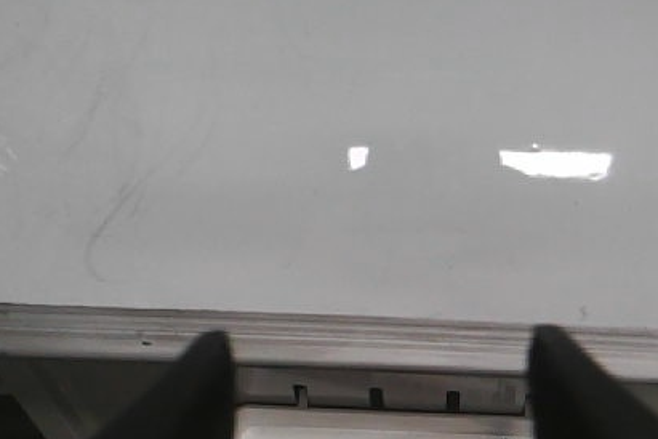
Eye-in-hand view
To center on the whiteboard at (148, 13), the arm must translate left.
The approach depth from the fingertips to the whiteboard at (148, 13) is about 18.7 cm.
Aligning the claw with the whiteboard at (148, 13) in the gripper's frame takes 8.3 cm left and 2.4 cm up.
